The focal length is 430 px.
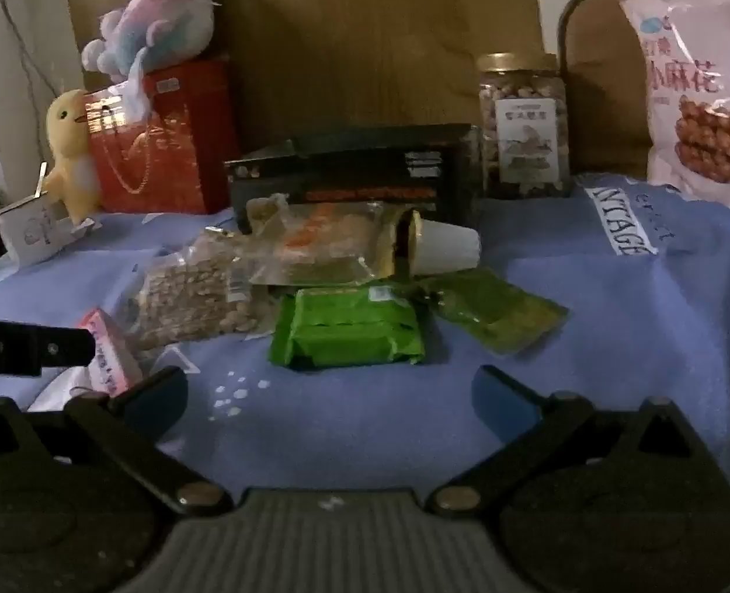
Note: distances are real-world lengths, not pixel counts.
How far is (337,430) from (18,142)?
85.3 centimetres

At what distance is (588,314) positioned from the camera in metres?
0.226

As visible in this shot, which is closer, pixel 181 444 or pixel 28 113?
pixel 181 444

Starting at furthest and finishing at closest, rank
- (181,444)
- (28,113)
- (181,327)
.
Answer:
(28,113) → (181,327) → (181,444)

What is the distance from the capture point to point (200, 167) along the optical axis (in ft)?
1.608

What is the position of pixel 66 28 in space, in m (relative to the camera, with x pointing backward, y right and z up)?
(-0.548, -0.543, 0.489)

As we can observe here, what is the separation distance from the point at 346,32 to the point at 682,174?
42.8 cm

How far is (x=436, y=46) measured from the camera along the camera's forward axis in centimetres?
45.4

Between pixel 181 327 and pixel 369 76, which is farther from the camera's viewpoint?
pixel 369 76

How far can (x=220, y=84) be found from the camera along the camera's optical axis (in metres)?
0.499

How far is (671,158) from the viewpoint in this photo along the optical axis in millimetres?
368

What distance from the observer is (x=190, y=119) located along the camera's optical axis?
460mm

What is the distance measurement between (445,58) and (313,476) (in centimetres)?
47.7

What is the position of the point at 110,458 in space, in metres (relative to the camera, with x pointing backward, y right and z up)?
(-0.060, -0.042, -0.028)

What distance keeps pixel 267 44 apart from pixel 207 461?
0.527 metres

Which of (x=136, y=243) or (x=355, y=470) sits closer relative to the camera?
(x=355, y=470)

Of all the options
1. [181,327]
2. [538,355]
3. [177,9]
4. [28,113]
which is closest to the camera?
[538,355]

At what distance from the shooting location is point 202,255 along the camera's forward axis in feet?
1.021

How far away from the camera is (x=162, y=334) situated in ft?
0.847

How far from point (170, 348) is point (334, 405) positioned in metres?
0.119

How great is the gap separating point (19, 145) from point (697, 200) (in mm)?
1051

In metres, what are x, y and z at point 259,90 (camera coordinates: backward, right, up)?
(-0.539, -0.143, 0.282)

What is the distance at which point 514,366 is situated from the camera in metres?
0.204
